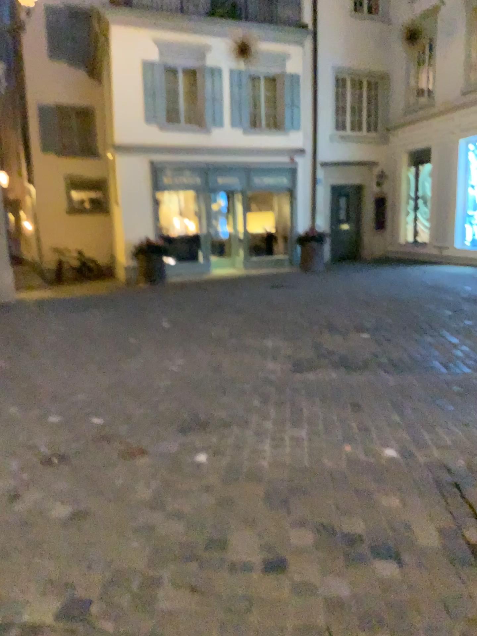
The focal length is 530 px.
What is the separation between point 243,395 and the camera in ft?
12.8

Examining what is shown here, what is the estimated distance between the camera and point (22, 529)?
2.27 metres

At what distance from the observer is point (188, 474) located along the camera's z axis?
106 inches

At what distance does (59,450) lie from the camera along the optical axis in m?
3.02

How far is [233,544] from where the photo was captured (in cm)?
213

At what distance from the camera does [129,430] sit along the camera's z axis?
3.30m

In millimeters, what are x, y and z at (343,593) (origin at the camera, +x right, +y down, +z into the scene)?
(365, 980, 1845)

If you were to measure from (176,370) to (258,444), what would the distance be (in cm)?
176

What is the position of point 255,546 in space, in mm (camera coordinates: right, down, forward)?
(73, 932, 2107)

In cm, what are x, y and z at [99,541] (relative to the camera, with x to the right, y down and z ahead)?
(-56, 94, 217)

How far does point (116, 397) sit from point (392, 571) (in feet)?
8.16

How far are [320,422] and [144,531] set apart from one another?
1.44 metres

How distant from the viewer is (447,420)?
10.9 ft

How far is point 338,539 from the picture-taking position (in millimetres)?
2137

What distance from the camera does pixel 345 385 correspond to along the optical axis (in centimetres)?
408

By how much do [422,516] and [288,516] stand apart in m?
0.57

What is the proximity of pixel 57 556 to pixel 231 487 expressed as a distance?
0.83 metres
